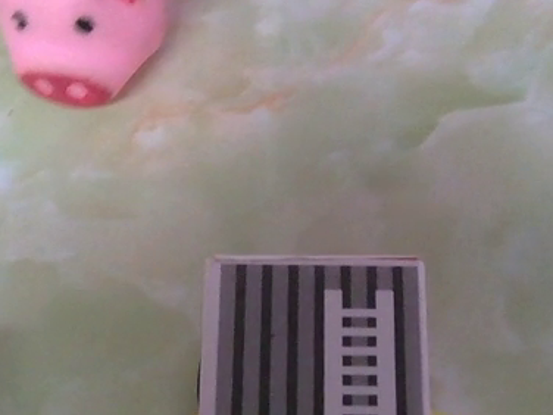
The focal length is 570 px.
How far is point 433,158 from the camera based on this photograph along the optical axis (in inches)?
4.59

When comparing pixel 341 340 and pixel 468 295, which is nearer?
pixel 341 340

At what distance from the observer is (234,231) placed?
4.42 inches

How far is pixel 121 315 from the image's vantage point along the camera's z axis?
10.8 centimetres

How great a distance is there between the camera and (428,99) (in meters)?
0.121

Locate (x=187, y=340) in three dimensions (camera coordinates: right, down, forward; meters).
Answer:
(-0.016, 0.025, 0.106)

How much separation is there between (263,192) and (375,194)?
0.88 inches

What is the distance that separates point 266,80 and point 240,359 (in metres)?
0.073

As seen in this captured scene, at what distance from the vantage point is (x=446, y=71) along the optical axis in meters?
0.123

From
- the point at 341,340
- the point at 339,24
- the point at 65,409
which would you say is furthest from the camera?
the point at 339,24

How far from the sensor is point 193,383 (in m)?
0.104

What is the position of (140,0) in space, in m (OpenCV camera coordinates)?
(-0.025, -0.038, 0.106)

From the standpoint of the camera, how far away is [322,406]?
0.206ft

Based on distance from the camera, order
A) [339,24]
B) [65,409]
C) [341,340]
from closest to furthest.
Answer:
1. [341,340]
2. [65,409]
3. [339,24]

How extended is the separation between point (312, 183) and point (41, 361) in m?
0.061

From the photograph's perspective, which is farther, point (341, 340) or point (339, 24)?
point (339, 24)

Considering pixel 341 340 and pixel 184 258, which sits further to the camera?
pixel 184 258

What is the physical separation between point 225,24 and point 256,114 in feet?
0.075

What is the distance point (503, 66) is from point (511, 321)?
5.5cm

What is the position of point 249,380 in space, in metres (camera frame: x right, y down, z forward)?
(-0.003, 0.019, 0.064)

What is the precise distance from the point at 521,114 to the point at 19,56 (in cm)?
10.0

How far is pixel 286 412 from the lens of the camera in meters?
0.063

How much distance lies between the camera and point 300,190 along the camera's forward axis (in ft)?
0.377
